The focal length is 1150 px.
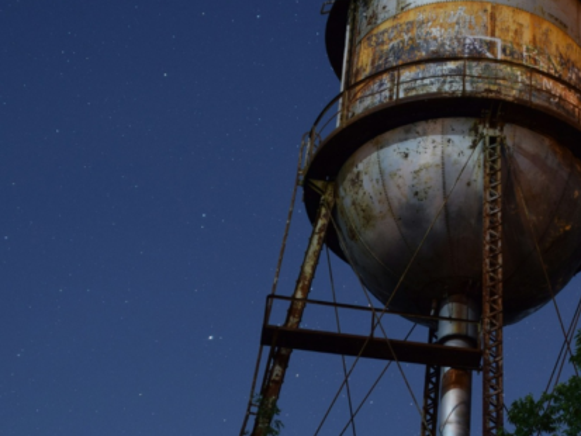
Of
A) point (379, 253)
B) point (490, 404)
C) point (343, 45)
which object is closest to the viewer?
point (490, 404)

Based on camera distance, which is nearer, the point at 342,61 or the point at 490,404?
the point at 490,404

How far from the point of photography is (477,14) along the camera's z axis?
20.2 meters

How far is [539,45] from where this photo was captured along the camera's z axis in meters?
20.1

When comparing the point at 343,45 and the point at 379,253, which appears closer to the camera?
the point at 379,253

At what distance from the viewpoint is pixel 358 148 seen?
2006cm

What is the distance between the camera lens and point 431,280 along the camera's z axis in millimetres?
19871

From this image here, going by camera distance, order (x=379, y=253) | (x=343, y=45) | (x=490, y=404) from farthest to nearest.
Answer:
(x=343, y=45) > (x=379, y=253) > (x=490, y=404)

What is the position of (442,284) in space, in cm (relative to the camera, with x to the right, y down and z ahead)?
(265, 117, 1995)

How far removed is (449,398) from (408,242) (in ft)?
9.16

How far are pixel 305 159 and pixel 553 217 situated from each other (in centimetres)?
474

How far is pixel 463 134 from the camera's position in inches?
745

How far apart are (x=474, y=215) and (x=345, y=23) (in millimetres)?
6105

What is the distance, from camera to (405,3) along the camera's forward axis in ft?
69.0

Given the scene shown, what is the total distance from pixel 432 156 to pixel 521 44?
113 inches

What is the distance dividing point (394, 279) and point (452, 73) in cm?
368

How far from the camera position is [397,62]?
66.3ft

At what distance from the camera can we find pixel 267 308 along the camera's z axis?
19214 millimetres

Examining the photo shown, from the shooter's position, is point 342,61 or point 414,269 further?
point 342,61

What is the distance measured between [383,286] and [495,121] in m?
3.67

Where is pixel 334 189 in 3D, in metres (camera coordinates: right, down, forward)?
(0.79, -0.52, 20.65)

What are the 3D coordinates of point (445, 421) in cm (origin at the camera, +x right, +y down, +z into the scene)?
(261, 344, 1917)

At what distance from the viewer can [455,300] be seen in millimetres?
20094
